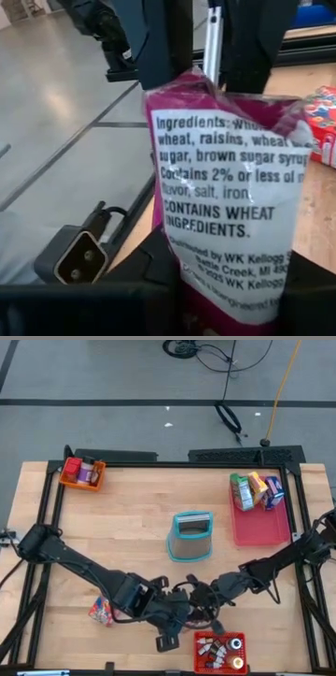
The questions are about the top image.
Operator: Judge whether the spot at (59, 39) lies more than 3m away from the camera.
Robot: Yes.
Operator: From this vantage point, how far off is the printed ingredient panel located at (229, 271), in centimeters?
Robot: 5.6cm or so.
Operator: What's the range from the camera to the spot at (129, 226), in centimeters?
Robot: Depth: 30.8cm.
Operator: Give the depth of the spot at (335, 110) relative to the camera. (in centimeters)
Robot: It's about 30.0cm away.
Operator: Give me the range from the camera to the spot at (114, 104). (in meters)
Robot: That's 2.687m.
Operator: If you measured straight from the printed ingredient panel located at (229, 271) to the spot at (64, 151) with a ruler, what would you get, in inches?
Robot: Somewhere around 91.6in.
